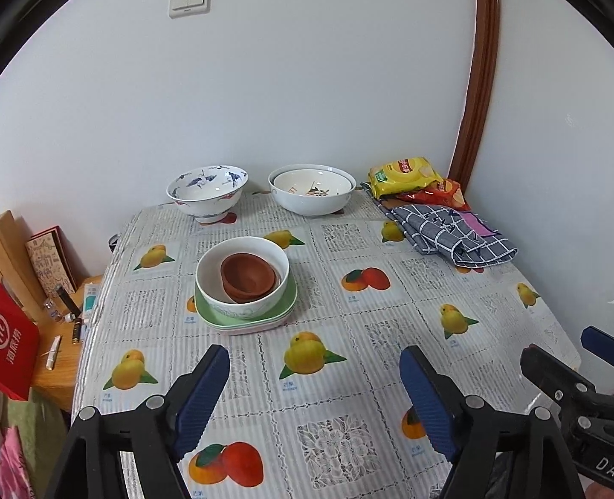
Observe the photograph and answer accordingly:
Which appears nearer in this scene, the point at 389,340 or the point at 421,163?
the point at 389,340

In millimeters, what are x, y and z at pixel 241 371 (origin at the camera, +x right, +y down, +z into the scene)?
(-81, 146, 286)

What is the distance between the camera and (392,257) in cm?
47.5

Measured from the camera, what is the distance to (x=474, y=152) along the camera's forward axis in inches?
26.90

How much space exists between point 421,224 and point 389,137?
333 millimetres

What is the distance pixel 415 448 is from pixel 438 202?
0.58 metres

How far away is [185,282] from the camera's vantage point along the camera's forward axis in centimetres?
39.6

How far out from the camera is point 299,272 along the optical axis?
42.9 cm

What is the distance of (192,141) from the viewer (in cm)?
55.3

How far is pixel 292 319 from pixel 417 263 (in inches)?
10.38

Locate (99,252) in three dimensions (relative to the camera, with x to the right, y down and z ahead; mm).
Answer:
(-625, -12, 612)

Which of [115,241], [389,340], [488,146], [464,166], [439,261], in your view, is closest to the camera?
[389,340]

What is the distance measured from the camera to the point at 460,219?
54.2 centimetres

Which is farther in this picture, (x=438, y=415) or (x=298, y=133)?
(x=298, y=133)

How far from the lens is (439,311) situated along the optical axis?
1.241 feet

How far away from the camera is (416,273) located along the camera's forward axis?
0.45 m

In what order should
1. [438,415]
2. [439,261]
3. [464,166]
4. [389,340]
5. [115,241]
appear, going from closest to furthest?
1. [438,415]
2. [389,340]
3. [439,261]
4. [115,241]
5. [464,166]

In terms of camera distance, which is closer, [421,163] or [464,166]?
[421,163]

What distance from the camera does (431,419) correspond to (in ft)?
0.23

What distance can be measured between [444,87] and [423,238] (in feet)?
1.69

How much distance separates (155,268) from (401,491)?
1.639ft

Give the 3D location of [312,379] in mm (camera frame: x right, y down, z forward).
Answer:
(6, 154, 284)

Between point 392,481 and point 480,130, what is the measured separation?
0.90 m
